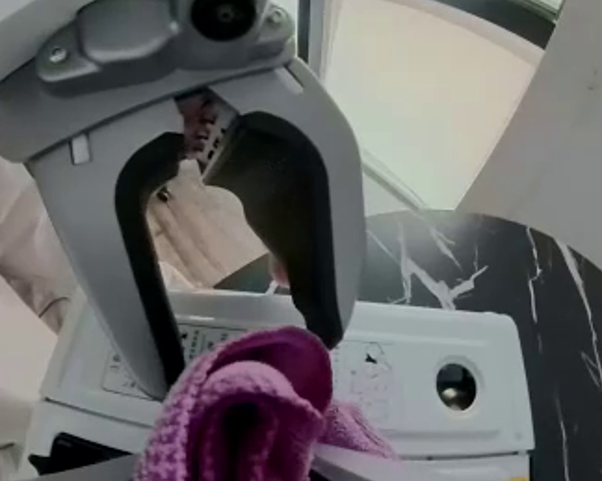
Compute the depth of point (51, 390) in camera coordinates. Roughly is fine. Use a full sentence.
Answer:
Relative to the camera, point (51, 390) sits at a depth of 9 centimeters.
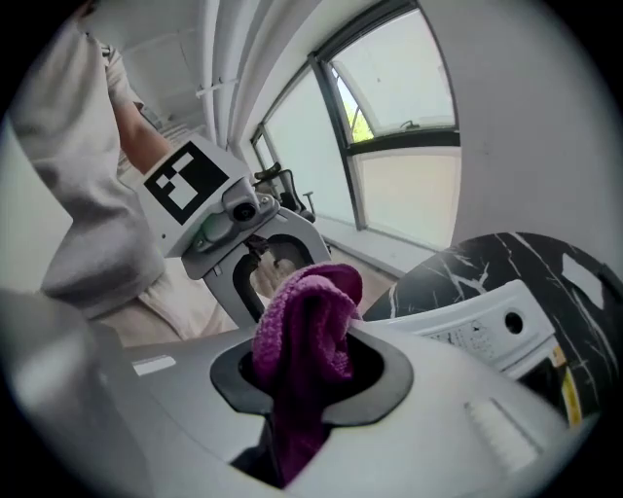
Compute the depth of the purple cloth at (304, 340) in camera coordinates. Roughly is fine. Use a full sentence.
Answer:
Relative to the camera, the purple cloth at (304, 340) sits at a depth of 6 centimeters.
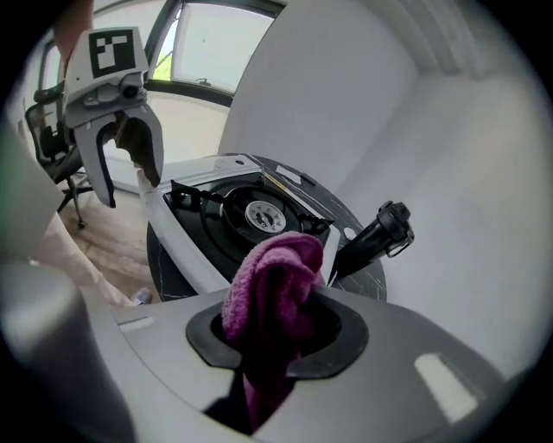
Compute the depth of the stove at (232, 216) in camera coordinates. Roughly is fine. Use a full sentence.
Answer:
Relative to the camera, the stove at (232, 216) sits at a depth of 17 centimeters.
